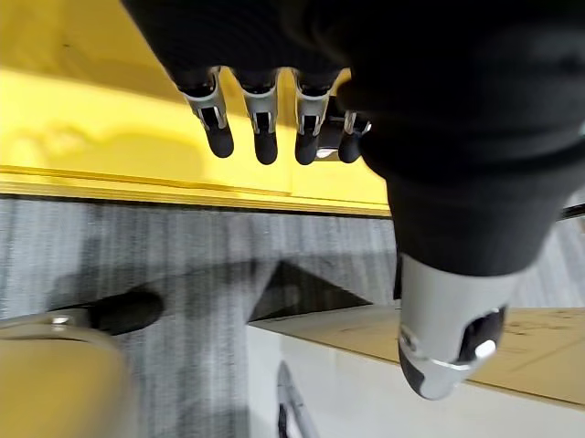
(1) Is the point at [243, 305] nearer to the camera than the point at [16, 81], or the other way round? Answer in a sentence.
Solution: The point at [16, 81] is closer to the camera.
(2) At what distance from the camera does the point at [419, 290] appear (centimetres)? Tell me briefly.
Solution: 8 cm from the camera.
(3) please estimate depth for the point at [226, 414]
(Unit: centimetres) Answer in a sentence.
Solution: I'd estimate 53 cm.
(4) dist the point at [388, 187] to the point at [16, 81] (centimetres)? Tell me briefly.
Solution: Just about 48 cm.
